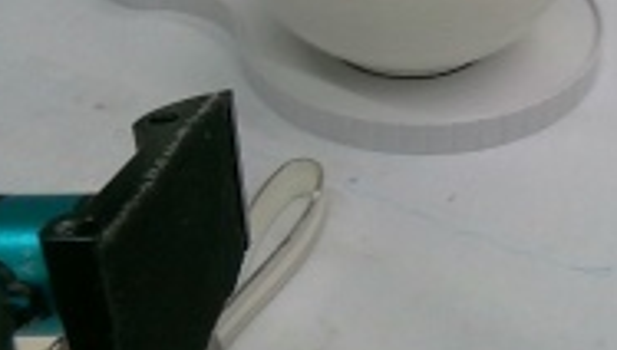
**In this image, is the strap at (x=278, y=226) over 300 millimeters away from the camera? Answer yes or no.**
no

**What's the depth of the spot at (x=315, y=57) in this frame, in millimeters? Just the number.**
309

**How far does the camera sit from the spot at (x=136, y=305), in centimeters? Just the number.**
8.2

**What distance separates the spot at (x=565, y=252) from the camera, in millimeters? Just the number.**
233

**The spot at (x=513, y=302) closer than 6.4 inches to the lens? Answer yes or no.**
no

